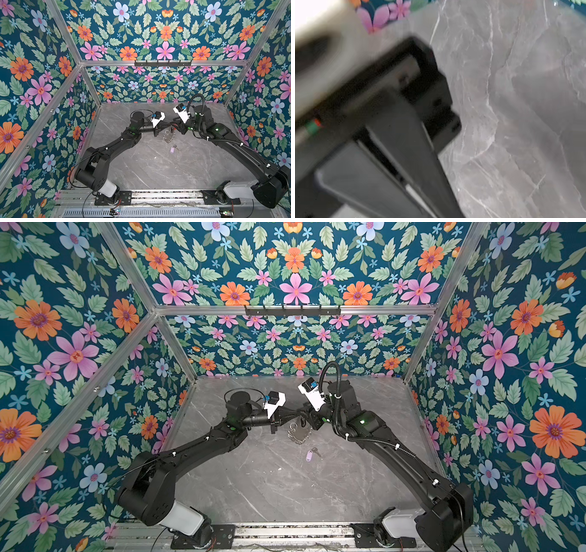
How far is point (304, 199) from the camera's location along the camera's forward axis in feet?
0.432

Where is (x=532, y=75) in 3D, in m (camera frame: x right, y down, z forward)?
(0.173, -0.058, 0.510)

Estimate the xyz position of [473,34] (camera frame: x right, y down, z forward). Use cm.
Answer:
(7.7, -14.9, 60.9)

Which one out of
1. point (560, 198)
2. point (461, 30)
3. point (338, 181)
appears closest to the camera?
point (338, 181)

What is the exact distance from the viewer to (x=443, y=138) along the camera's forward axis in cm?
18.2

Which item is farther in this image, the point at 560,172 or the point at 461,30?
the point at 461,30

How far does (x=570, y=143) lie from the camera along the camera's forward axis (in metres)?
0.416

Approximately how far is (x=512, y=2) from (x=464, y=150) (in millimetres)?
373

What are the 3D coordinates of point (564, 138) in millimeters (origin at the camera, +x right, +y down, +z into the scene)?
(196, 44, 422)

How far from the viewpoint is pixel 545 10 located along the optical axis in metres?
0.607

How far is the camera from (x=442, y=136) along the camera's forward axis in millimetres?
180

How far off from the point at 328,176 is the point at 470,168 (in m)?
0.334

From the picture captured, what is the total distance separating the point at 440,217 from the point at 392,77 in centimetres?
6.8

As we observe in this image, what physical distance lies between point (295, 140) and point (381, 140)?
0.113 ft

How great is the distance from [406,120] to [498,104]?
14.95 inches

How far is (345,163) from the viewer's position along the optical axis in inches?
4.84

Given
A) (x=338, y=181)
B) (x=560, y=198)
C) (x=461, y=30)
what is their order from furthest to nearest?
(x=461, y=30), (x=560, y=198), (x=338, y=181)

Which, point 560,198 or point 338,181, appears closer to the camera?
point 338,181

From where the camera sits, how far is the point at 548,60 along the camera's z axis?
0.520m

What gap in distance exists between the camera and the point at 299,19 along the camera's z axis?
0.230 feet

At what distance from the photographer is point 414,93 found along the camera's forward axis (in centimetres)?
16.2

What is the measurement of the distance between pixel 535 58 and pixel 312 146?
48.0 cm
